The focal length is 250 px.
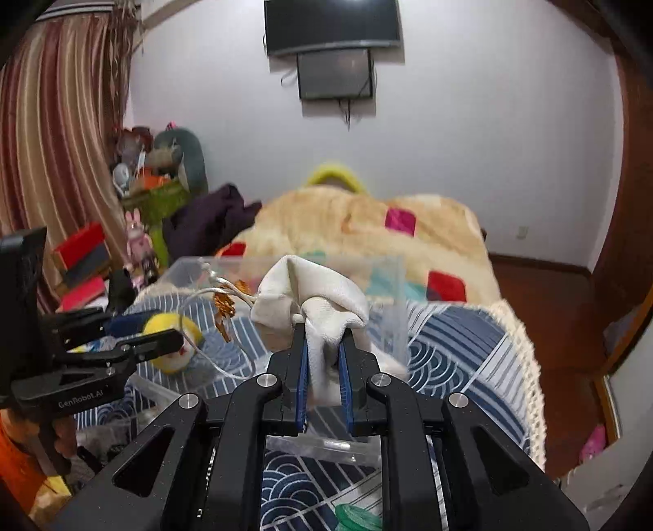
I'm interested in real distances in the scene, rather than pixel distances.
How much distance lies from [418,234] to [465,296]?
0.237 metres

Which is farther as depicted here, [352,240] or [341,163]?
[341,163]

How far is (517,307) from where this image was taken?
3.626 ft

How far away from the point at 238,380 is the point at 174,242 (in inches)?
23.98

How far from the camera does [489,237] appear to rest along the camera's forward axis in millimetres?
1352

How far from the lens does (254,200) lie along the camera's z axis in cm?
162.5

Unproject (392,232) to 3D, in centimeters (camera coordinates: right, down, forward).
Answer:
(18.2, -9.7, 60.7)

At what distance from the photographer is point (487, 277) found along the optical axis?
0.503 m

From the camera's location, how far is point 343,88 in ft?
3.424

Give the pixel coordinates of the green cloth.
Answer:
(357, 519)

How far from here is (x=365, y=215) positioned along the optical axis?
2.176 feet

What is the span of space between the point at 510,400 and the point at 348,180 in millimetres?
1395

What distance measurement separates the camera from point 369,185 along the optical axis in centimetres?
139.6

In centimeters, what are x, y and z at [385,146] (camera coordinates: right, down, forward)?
(36.8, -69.1, 123.9)

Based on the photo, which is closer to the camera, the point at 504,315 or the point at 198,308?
the point at 504,315

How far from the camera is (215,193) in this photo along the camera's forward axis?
769 millimetres

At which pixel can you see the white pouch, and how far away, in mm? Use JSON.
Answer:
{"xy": [314, 298], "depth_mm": 114}

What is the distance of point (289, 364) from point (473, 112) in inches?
59.88

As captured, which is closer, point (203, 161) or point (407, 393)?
point (407, 393)
